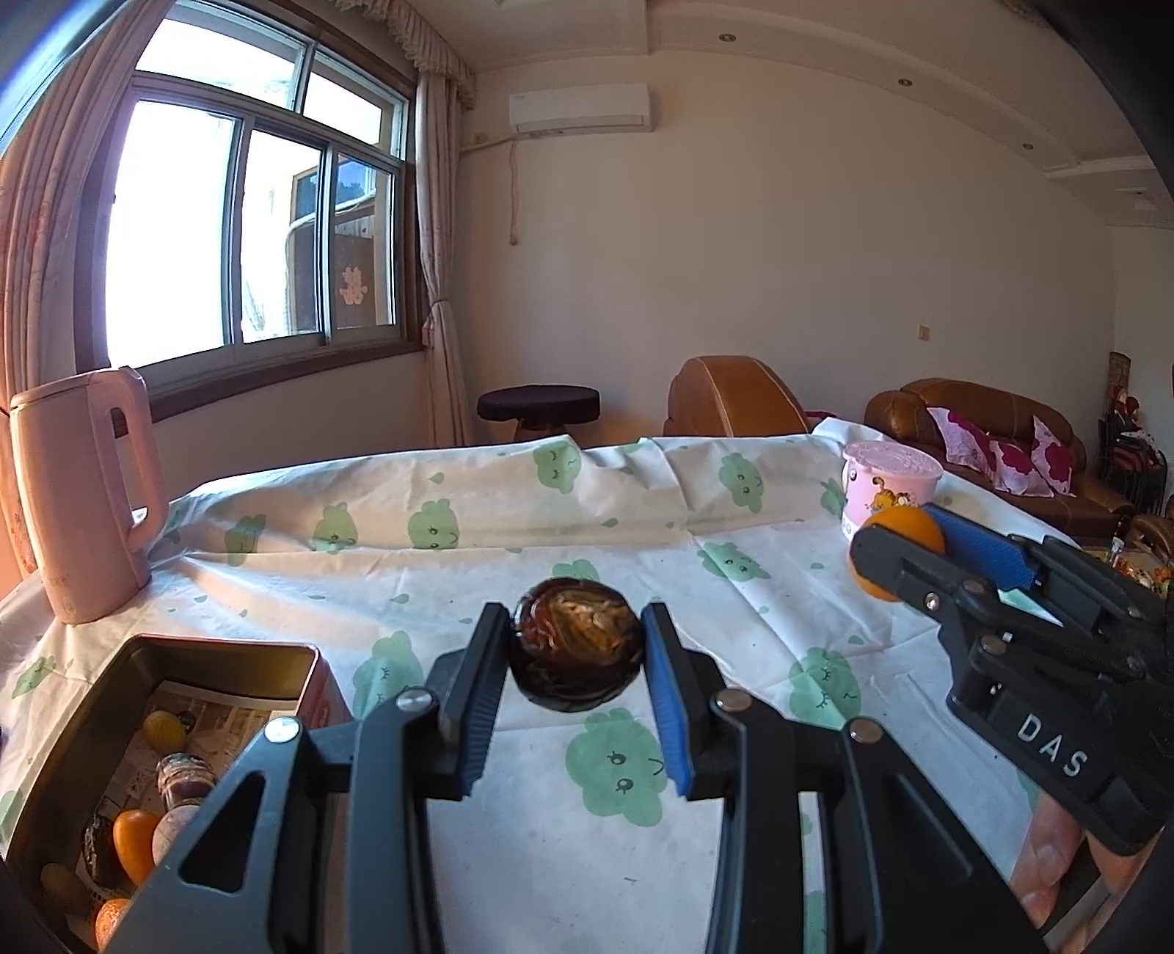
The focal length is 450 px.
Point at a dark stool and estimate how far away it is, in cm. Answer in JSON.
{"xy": [544, 409], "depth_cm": 199.9}
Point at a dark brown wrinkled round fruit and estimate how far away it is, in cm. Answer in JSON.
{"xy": [577, 654], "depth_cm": 10.2}
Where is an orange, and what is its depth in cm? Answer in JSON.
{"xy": [915, 525], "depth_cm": 12.2}
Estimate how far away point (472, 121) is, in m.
1.914
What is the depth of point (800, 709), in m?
0.192
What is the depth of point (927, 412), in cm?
179.9
